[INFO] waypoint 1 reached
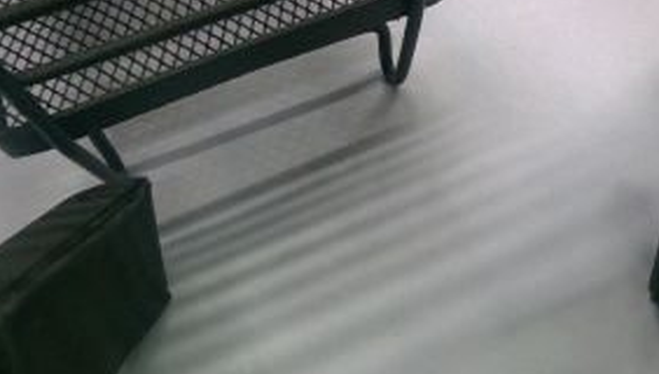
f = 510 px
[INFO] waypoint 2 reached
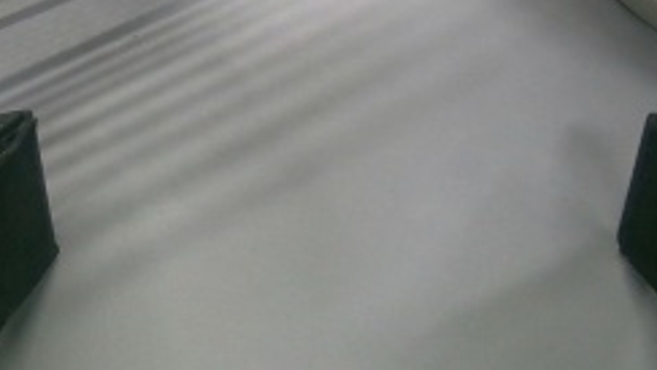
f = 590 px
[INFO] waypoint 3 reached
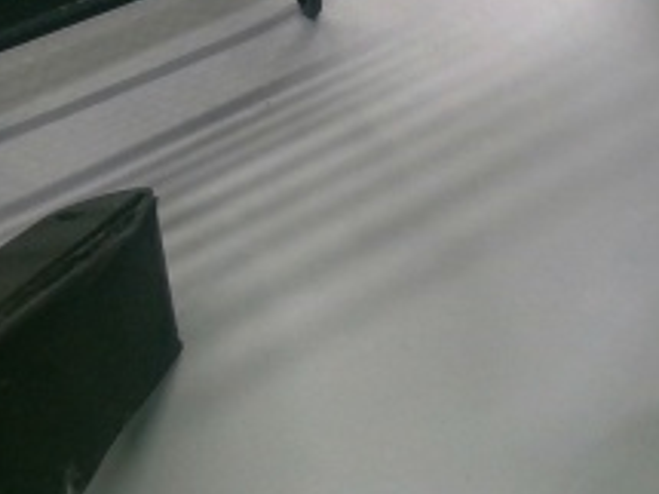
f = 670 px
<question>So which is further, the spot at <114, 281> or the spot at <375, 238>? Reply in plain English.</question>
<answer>Seen from the camera, of the spot at <114, 281> and the spot at <375, 238> the further one is the spot at <375, 238>.</answer>
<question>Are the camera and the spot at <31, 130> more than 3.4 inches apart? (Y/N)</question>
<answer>Y</answer>
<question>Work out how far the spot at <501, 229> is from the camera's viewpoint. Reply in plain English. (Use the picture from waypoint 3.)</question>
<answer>The photo places the spot at <501, 229> at a depth of 4.1 inches.</answer>
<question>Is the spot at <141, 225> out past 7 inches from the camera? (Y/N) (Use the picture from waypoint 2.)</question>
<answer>N</answer>
